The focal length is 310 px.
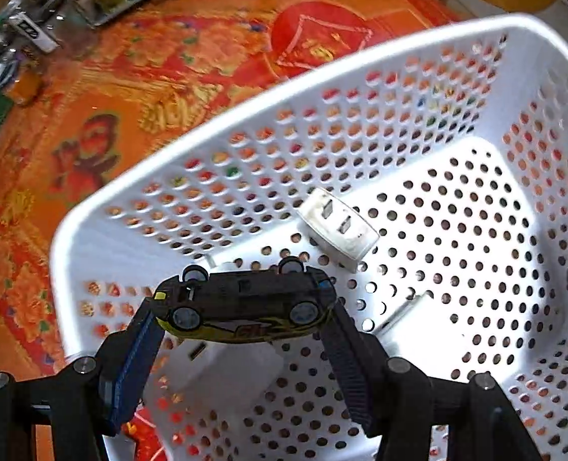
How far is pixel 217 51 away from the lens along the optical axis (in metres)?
0.309

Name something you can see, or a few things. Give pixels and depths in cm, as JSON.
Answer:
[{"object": "white chargers", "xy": [340, 230], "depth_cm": 17.1}, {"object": "white perforated plastic basket", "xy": [352, 71], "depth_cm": 12.2}, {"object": "small black-and-yellow toy car", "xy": [244, 311], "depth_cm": 10.0}]

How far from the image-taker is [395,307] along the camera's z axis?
202 millimetres

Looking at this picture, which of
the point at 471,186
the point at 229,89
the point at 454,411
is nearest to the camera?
the point at 454,411

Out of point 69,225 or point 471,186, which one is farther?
point 471,186

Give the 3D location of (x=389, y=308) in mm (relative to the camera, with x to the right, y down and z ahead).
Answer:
(73, 53, 203)

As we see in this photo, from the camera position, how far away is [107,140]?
1.015ft

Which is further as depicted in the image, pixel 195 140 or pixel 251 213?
pixel 251 213

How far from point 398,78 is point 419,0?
0.274m

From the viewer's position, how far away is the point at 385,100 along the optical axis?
0.147 m

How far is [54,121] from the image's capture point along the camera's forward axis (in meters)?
0.347

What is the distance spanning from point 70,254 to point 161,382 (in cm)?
8.7

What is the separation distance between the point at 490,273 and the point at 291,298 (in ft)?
0.576

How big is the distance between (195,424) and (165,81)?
1.113 ft

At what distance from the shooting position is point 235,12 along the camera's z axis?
0.322 m

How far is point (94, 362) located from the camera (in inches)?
2.69

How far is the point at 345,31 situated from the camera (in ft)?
0.930

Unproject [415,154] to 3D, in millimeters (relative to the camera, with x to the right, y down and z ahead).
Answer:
(97, -54, 212)
